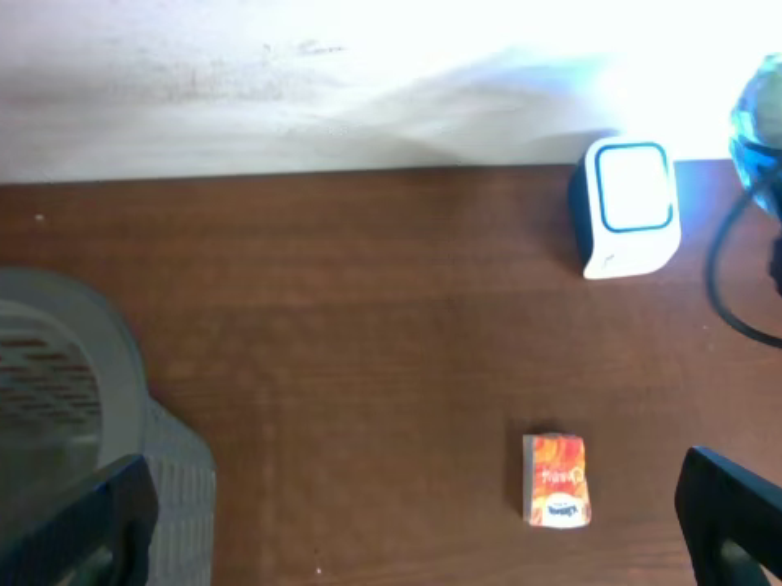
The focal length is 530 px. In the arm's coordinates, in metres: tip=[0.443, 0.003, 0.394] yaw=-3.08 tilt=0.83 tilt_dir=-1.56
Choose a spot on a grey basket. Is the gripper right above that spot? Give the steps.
Grey basket: at (25, 406)
Spot straight below the gripper: (389, 498)
Gap right in the image ≈ -0.279 m
Gap up in the image ≈ 0.059 m
Image right, in the arm's axes = (cos(yaw), sin(yaw)) = (cos(-3.08), sin(-3.08)) = (-0.998, -0.062)
Image up, in the arm's axes = (-sin(yaw), cos(yaw)) = (0.062, -0.998)
Move = gap right × image right + gap up × image up = -0.279 × (-0.998, -0.062) + 0.059 × (0.062, -0.998) = (0.282, -0.042) m
Target = tip + move = (0.443, 0.003) + (0.282, -0.042) = (0.725, -0.039) m
Length of the move = √(0.282² + (-0.042)²) = 0.285 m
Lined up (within 0.02 m)? 0.285 ≥ 0.02, so no
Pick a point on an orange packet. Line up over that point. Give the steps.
Orange packet: at (557, 510)
Spot straight below the gripper: (389, 498)
Gap right in the image ≈ 0.145 m
Gap up in the image ≈ -0.009 m
Image right, in the arm's axes = (cos(yaw), sin(yaw)) = (cos(-3.08), sin(-3.08)) = (-0.998, -0.062)
Image up, in the arm's axes = (-sin(yaw), cos(yaw)) = (0.062, -0.998)
Move = gap right × image right + gap up × image up = 0.145 × (-0.998, -0.062) + (-0.009) × (0.062, -0.998) = (-0.145, 0.000) m
Target = tip + move = (0.443, 0.003) + (-0.145, 0.000) = (0.298, 0.003) m
Length of the move = √((-0.145)² + 0.000²) = 0.145 m
Lined up before moving (within 0.02 m)? 0.145 ≥ 0.02, so no
